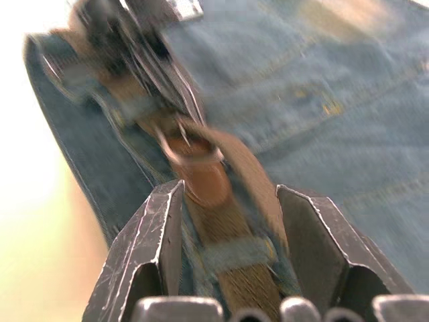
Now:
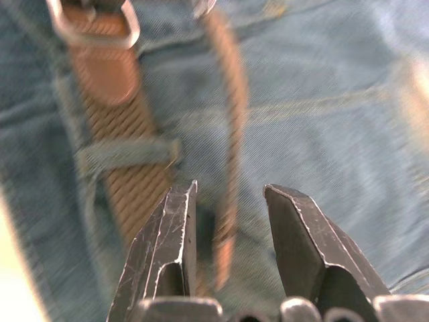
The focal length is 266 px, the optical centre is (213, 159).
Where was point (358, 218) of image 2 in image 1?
out of view
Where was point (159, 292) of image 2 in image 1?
on the gripper
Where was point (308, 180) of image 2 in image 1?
[402, 272]
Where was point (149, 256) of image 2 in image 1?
on the gripper
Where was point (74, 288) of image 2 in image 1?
out of view
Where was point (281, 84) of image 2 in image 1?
[353, 176]
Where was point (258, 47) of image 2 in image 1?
[325, 145]
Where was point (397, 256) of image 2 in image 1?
out of view
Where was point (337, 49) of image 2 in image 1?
[400, 135]
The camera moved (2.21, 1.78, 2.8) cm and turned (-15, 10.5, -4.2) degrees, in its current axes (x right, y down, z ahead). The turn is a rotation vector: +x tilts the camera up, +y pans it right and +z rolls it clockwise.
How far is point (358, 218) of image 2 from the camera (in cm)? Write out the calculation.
Match in image 1: out of view, so can't triangulate
Estimated depth ≈ 18.6 cm
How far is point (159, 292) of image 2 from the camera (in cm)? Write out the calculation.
Match in image 1: it moves with the camera, so can't triangulate
Estimated depth ≈ 5.4 cm
